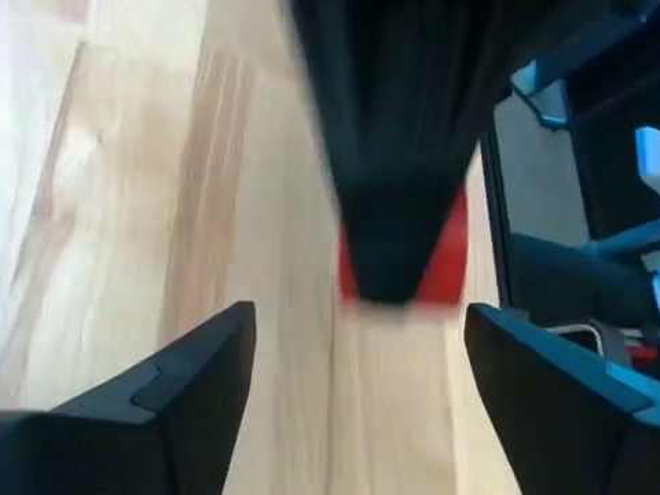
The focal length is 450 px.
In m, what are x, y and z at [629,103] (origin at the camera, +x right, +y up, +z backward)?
(1.424, 0.684, -2.142)

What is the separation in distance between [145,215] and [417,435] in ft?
0.494

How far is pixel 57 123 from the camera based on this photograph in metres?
0.163

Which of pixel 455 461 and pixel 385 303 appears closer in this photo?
pixel 385 303

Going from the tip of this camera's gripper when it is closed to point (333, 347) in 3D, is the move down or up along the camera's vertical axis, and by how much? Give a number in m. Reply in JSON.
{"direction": "down", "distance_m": 0.023}

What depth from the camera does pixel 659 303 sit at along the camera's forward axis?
2.175 feet

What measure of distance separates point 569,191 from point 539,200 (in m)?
0.273

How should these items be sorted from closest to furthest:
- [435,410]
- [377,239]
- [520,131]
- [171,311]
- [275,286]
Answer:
1. [377,239]
2. [171,311]
3. [275,286]
4. [435,410]
5. [520,131]

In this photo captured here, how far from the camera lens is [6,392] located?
13.1 centimetres

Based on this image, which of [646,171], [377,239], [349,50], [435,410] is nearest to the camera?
[349,50]

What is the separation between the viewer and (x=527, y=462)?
0.082 metres

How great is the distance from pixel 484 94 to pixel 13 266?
0.149 m

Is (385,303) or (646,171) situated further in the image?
(646,171)

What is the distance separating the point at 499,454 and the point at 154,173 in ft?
0.686

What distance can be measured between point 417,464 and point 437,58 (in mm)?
177

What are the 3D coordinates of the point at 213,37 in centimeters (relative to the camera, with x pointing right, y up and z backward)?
(-5.6, 10.1, -21.3)

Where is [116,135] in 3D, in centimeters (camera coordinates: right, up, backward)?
(-8.4, 4.4, -17.3)

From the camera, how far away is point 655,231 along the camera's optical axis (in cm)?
74.6

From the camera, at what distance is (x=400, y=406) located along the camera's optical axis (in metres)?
0.201

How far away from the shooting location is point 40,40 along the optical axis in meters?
0.169

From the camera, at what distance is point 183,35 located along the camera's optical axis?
204 mm

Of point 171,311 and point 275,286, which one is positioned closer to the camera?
point 171,311

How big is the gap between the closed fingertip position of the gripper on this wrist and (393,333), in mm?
107

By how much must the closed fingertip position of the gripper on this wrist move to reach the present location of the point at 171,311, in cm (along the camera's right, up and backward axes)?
(-6.6, -0.4, -5.3)

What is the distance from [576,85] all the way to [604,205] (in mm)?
782

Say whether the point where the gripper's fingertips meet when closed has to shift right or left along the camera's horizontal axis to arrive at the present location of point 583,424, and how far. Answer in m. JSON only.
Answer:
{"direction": "right", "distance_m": 0.030}

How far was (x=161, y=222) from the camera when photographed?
0.563ft
